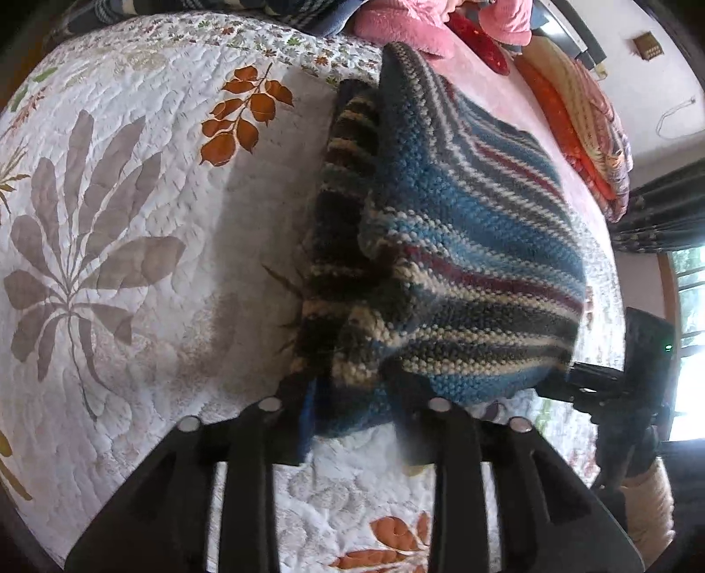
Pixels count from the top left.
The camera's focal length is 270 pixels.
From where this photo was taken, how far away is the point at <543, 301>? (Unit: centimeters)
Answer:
Around 15.0 cm.
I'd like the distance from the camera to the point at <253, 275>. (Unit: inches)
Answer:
Around 5.3 in.
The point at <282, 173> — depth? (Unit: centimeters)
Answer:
Around 15.1 cm.
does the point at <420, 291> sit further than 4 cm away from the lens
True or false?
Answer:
True.
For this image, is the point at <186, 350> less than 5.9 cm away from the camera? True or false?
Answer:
False.
